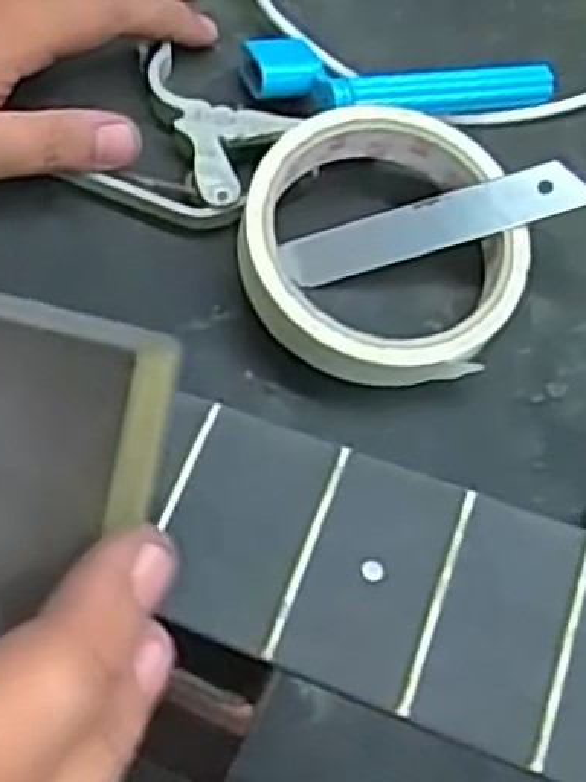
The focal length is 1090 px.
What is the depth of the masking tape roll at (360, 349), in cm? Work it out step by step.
Edges: (236, 246), (530, 246)
Real size ≈ 9.5 cm
Size in the image = 530 − 236 = 294 px
Depth = focal length × real size ÷ size in the image = 1090 × 9.5 ÷ 294 = 35.2 cm
